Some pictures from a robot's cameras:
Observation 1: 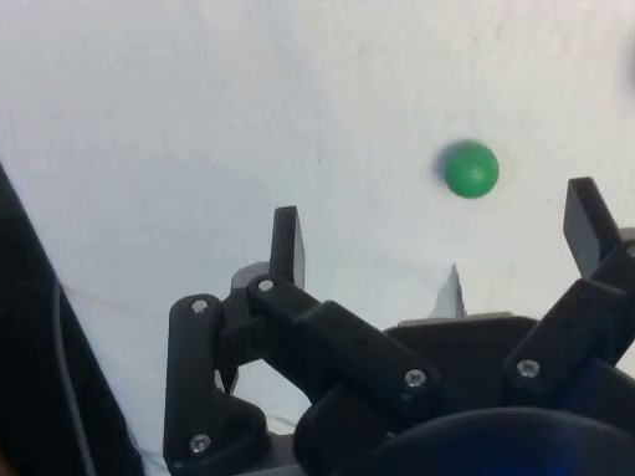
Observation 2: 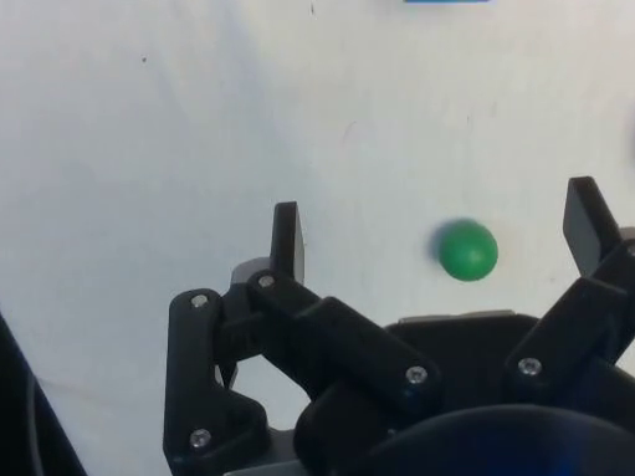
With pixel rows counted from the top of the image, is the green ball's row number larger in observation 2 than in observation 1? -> yes
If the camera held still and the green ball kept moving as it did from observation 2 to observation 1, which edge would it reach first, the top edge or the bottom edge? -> the top edge
